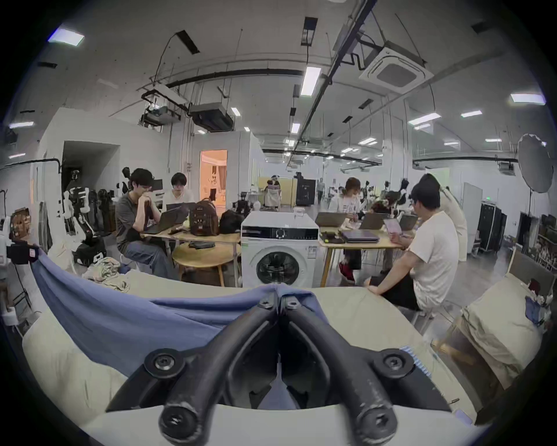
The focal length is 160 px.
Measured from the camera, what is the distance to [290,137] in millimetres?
7034

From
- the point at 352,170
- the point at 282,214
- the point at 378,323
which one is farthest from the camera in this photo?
the point at 352,170

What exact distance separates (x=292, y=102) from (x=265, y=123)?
1568mm

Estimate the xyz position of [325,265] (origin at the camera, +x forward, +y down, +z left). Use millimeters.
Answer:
(1297, 347, -387)

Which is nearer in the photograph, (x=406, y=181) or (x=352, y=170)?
(x=406, y=181)

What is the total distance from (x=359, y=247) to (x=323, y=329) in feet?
4.112

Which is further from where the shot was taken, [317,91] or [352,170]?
[352,170]

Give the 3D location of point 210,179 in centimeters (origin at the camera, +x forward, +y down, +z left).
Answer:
(580.3, -167.6, 258.4)

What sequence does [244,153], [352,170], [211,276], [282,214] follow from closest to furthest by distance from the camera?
[282,214] → [211,276] → [244,153] → [352,170]

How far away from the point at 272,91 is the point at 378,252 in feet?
20.882

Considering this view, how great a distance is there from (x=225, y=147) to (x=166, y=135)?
233.8 centimetres

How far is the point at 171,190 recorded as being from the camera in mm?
1858

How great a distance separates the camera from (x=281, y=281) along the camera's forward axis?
4.393 feet

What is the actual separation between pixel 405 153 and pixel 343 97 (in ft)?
10.778

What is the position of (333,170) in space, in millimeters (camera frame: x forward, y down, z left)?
(7447, -2523, -2676)

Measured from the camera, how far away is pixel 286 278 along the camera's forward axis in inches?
52.56

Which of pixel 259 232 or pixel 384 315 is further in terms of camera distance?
pixel 259 232

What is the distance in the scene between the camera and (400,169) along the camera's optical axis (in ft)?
15.593

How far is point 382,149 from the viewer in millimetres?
5231

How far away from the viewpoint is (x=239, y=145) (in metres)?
5.483

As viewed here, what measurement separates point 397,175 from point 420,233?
18.636ft

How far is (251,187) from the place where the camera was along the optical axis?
20.495 feet

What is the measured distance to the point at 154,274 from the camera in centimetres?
121.9
